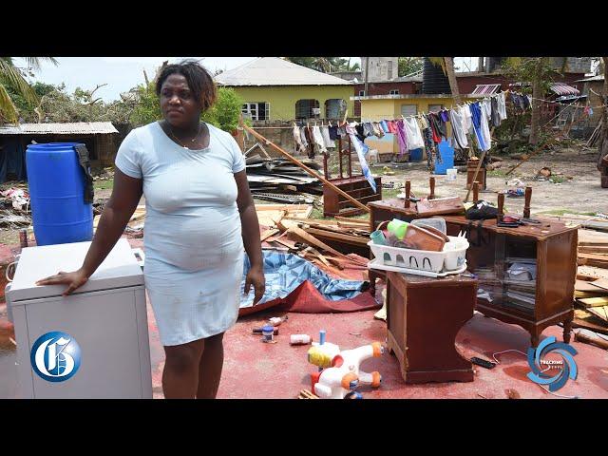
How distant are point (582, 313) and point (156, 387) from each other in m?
4.02

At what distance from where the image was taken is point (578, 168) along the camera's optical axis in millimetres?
20031

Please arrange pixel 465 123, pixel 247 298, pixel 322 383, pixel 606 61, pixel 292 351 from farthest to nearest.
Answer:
pixel 606 61, pixel 465 123, pixel 247 298, pixel 292 351, pixel 322 383

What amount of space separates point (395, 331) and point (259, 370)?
1.13 m

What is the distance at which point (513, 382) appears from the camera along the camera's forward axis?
13.6ft

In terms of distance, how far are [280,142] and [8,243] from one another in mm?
17163

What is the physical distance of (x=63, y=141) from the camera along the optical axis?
19203mm

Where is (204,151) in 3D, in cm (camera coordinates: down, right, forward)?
(-37, -47, 264)

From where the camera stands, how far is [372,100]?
25.4m

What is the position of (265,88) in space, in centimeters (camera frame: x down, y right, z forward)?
(-756, -209, 3002)

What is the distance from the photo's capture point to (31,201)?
5.40 metres

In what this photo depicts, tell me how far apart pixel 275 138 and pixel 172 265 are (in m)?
23.8

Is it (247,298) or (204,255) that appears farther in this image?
(247,298)

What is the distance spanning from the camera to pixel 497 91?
28719 millimetres

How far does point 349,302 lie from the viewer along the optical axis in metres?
5.83

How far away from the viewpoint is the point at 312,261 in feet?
23.9

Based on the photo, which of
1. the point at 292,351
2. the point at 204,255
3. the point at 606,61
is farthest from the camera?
the point at 606,61

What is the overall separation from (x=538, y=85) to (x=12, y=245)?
22277mm

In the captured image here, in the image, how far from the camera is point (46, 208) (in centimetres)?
535

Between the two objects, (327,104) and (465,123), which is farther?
(327,104)

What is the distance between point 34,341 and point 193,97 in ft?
4.66

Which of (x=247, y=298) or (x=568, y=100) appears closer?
(x=247, y=298)

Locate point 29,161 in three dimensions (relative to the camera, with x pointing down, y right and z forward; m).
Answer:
(-0.62, -2.55, 5.13)
